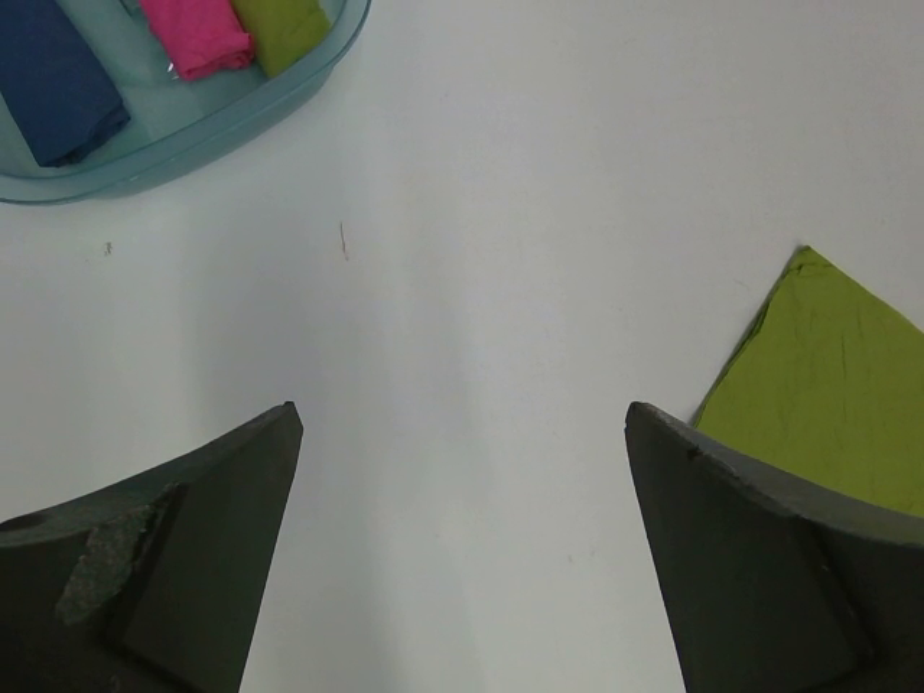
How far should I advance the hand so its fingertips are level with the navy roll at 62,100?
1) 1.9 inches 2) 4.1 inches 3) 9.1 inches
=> 3
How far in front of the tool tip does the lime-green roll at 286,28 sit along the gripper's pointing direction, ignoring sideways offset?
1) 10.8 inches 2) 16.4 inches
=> 1
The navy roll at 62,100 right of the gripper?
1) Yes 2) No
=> 2
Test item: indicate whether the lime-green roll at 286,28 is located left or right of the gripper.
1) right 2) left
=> 2
